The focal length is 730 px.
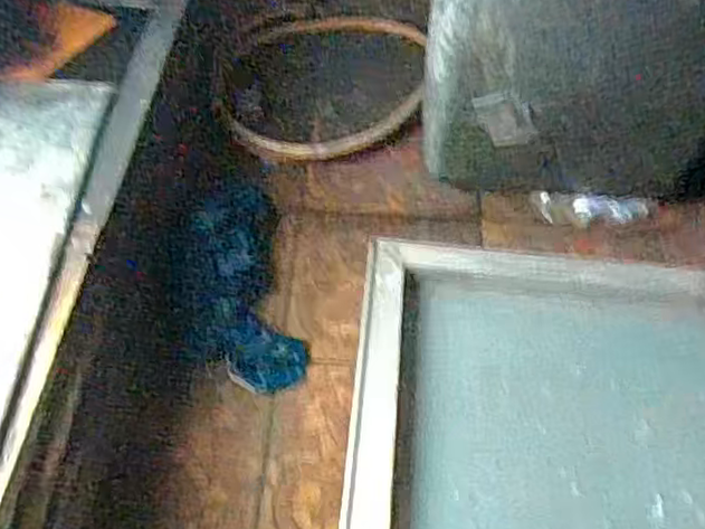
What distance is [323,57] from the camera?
1.020 meters

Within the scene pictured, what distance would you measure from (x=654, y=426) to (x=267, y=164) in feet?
1.655

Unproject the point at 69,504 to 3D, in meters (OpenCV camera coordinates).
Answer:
(-0.201, 0.171, 0.533)

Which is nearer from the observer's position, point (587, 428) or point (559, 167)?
point (587, 428)

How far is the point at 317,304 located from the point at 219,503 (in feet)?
0.731

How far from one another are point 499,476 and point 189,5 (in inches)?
26.36

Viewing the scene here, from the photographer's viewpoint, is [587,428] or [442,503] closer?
[442,503]

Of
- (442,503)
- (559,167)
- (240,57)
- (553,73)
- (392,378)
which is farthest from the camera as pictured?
(240,57)

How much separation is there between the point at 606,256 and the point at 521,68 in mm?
226

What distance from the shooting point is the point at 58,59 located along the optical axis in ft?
2.515

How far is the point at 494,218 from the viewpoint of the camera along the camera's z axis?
2.706 feet

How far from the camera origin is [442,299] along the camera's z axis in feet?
2.339

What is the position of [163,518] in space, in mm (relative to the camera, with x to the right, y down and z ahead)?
(-144, 193, 567)

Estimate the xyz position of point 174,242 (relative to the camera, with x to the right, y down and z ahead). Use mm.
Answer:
(-177, -22, 748)

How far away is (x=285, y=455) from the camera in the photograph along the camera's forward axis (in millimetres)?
622

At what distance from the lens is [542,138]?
764 millimetres

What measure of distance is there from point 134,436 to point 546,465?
1.096 feet

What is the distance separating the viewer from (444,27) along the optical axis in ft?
2.287

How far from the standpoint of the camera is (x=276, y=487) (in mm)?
603

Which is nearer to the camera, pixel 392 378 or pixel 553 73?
pixel 392 378

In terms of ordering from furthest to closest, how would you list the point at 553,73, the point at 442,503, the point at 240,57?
the point at 240,57
the point at 553,73
the point at 442,503

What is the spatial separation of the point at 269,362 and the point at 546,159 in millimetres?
367

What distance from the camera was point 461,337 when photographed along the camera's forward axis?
0.687 meters
